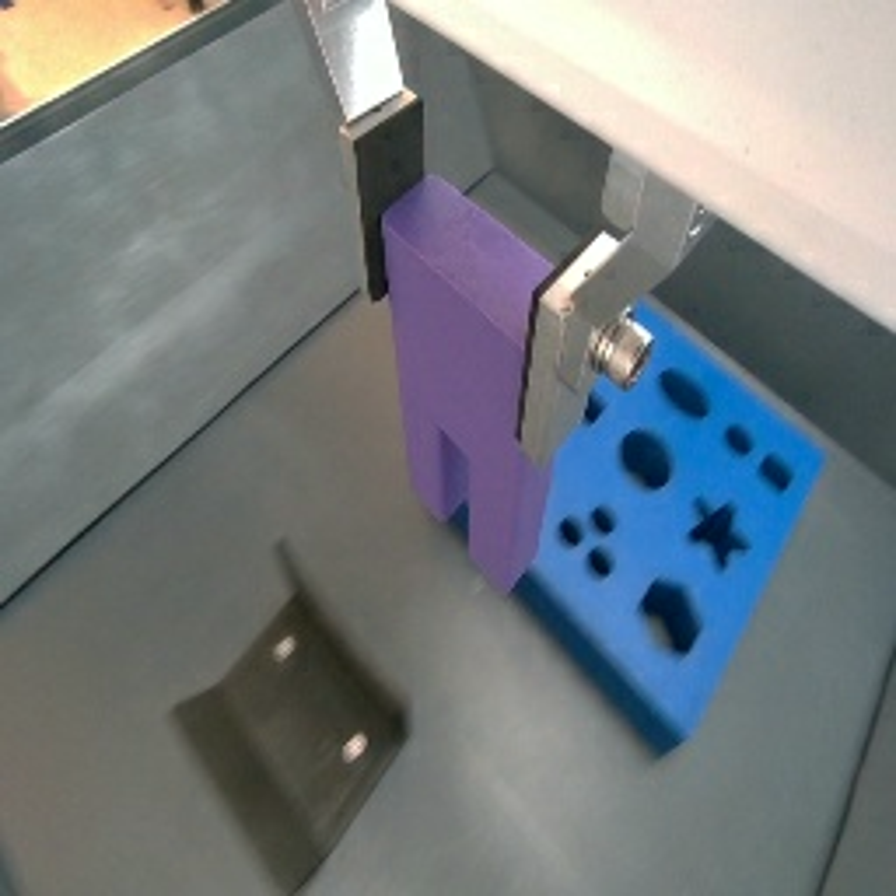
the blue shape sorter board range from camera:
41.8 cm
